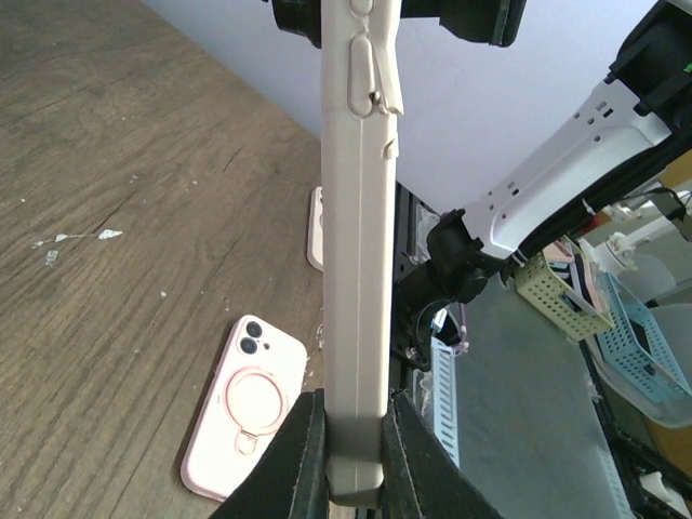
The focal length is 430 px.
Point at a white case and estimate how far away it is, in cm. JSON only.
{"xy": [361, 94], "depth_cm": 6.6}
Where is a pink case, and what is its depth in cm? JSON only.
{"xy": [253, 394], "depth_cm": 34.6}
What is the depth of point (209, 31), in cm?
68.3
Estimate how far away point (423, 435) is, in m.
0.071
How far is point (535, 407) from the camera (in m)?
0.641
